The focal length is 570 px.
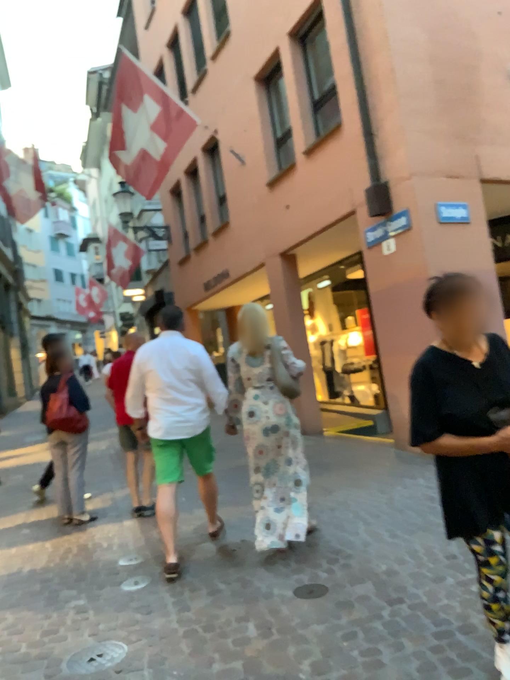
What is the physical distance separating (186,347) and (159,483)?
3.09 ft

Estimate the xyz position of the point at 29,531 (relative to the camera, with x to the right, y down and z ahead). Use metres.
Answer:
(-1.90, 1.68, 4.83)

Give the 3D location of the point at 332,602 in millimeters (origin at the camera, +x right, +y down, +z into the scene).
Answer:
(405, 1400, 2959)

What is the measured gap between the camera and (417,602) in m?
2.83

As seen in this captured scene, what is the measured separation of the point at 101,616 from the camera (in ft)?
10.4

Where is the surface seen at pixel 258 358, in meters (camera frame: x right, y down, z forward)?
(0.03, 0.18, 3.94)

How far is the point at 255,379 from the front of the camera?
3.91 meters

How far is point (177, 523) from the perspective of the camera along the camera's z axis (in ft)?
15.1

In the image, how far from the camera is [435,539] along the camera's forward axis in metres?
3.64

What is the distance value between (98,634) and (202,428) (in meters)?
1.41

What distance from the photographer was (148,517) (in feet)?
16.3

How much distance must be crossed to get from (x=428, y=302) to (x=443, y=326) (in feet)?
0.34

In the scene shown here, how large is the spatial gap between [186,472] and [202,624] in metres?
1.30

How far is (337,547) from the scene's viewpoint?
370 cm

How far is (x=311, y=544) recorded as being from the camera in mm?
3803

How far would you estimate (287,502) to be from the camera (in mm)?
3705

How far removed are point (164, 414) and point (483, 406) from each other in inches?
96.2

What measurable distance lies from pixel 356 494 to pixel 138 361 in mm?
2158
